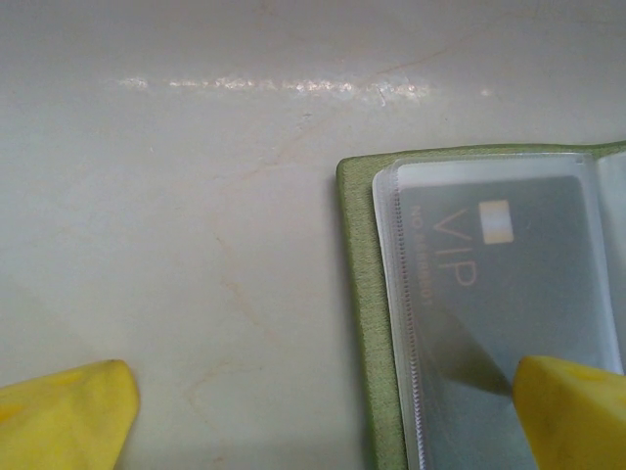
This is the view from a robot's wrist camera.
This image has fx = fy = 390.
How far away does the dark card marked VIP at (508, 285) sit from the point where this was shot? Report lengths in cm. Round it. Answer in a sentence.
The dark card marked VIP at (508, 285) has a depth from the camera of 10 cm.
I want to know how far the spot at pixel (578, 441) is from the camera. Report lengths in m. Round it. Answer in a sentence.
Relative to the camera, the spot at pixel (578, 441) sits at a depth of 0.07 m.
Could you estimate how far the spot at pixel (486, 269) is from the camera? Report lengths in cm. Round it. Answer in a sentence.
In this image, the depth of the spot at pixel (486, 269) is roughly 10 cm.
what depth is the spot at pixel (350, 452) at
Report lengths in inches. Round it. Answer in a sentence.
The spot at pixel (350, 452) appears at a camera distance of 4 in.
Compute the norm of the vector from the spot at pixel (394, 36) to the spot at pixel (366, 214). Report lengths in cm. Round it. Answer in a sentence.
Taking depth into account, the spot at pixel (394, 36) and the spot at pixel (366, 214) are 6 cm apart.
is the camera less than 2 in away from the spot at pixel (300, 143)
Nope.
